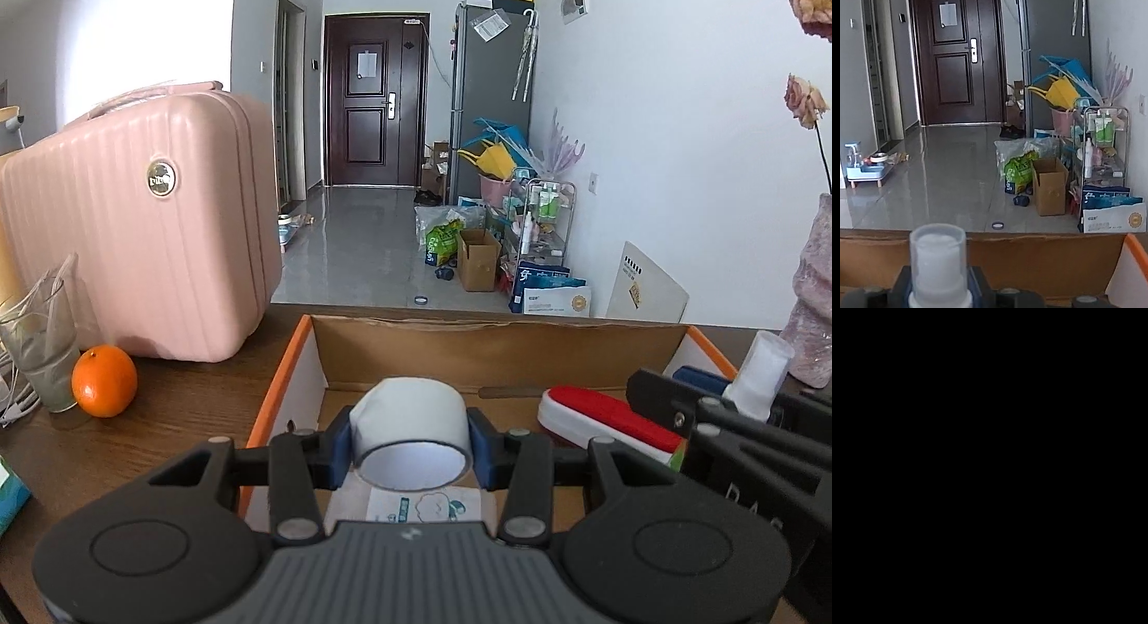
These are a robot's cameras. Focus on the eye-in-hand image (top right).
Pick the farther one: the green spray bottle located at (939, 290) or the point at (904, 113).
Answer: the point at (904, 113)
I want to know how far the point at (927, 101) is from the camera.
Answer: 4.76 m from the camera.
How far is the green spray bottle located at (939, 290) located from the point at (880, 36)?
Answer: About 4.09 m, straight-line.
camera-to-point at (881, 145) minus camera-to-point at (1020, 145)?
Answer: It's 0.96 m deeper.
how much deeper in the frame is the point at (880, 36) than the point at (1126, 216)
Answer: Depth difference is 2.21 m.
